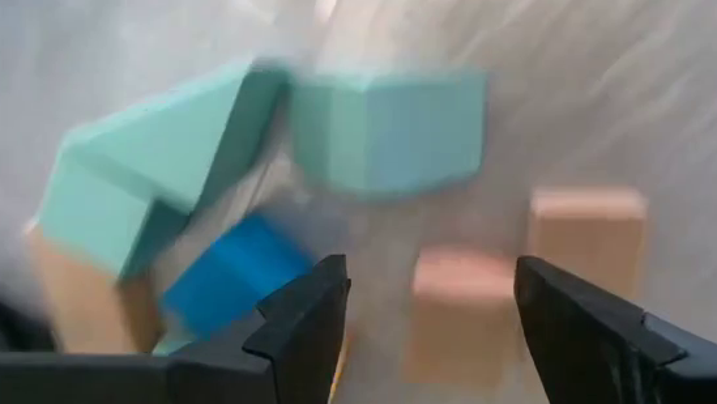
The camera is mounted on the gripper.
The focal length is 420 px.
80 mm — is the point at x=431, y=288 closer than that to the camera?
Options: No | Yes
No
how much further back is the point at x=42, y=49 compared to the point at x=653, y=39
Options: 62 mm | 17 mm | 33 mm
33 mm
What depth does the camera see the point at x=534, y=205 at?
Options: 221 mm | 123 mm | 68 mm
123 mm
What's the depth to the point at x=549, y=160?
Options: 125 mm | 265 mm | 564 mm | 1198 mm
125 mm
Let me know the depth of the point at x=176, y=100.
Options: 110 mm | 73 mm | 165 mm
110 mm
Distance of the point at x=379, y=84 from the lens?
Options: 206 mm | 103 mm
103 mm
